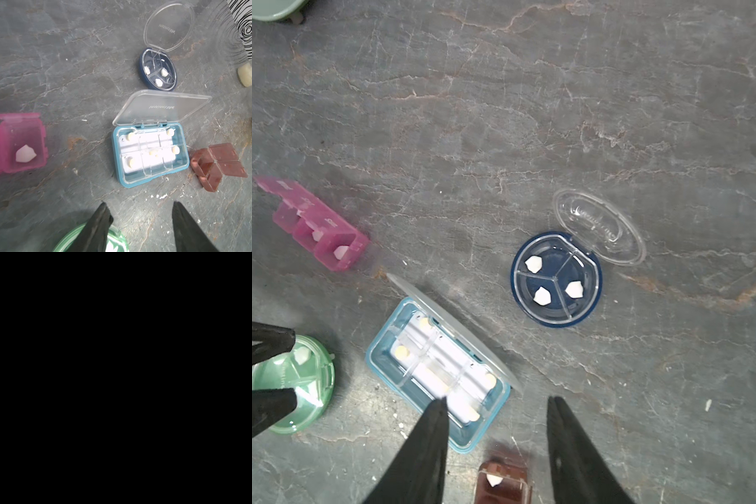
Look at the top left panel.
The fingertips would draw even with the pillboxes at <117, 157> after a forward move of 2.5 inches.
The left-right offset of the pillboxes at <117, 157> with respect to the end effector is 1.0 inches to the left.
